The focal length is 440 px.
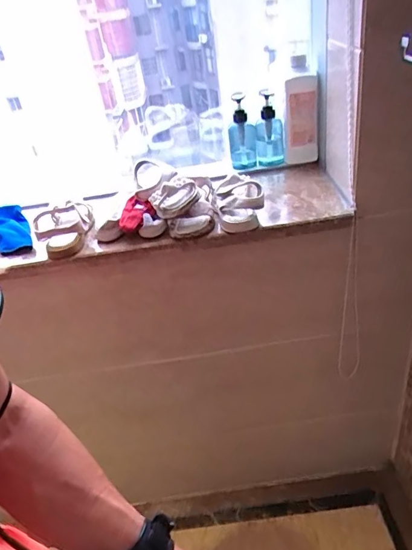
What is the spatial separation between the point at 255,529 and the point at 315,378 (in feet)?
1.361

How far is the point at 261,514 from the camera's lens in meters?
1.137

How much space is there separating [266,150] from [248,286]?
0.930 ft

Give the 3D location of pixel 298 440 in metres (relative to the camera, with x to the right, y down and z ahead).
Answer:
(0.254, 0.457, 1.207)

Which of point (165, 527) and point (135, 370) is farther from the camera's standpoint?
point (135, 370)

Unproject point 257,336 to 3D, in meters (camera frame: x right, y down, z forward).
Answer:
(0.113, 0.137, 0.970)

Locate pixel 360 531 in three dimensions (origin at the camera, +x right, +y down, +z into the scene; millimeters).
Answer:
(380, 631, 1077)

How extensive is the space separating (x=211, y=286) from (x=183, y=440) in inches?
19.50

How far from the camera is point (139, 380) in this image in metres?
0.985

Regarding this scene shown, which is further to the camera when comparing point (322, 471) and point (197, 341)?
point (322, 471)

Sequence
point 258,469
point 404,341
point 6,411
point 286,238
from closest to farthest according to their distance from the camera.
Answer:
1. point 6,411
2. point 286,238
3. point 404,341
4. point 258,469

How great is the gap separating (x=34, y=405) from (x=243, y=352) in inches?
26.43

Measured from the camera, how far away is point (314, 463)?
123.2 centimetres

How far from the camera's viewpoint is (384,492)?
1.151 m

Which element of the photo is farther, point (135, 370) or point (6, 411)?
point (135, 370)

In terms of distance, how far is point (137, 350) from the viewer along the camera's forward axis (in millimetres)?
919

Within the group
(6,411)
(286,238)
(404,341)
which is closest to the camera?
(6,411)

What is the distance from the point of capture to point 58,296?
844mm

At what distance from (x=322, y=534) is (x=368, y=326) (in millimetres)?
561

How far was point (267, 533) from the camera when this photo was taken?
1103 mm

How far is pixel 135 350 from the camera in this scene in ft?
3.022

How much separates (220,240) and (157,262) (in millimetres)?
119

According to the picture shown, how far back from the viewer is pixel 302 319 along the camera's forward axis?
95.5cm
